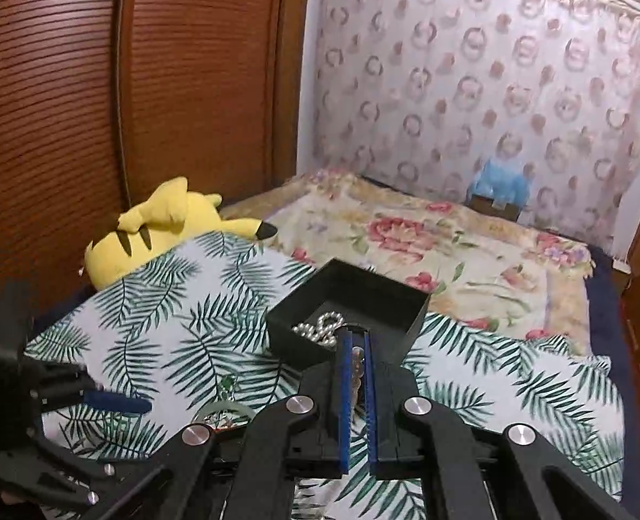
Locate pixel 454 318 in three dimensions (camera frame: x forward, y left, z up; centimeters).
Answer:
(79.1, -34.1, -15.1)

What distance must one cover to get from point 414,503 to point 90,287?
833mm

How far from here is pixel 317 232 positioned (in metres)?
1.181

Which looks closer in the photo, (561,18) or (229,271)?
(229,271)

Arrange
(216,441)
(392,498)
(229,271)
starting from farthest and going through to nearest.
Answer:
(229,271)
(392,498)
(216,441)

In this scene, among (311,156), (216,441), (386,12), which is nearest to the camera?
(216,441)

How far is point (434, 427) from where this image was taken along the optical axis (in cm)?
6.9

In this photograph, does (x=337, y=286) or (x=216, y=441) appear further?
(x=337, y=286)

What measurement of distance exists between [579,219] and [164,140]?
7.092ft

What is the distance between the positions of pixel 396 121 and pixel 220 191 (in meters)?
1.294

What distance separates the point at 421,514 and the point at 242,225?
0.808 m

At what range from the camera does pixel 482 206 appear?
1.692 m

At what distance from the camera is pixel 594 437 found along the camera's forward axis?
219 mm

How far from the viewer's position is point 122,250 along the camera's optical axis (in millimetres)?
692

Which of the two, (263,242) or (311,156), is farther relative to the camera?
(311,156)

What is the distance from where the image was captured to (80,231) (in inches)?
33.19

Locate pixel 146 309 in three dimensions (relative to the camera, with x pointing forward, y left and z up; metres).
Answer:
(0.403, 0.235, -0.066)

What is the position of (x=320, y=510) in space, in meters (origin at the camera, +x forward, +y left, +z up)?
(0.209, 0.006, -0.196)

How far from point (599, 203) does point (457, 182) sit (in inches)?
37.26

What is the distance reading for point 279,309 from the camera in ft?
1.108

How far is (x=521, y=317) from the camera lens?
78.8 centimetres

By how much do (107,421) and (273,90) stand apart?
1.404 m

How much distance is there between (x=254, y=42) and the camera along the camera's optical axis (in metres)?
1.133
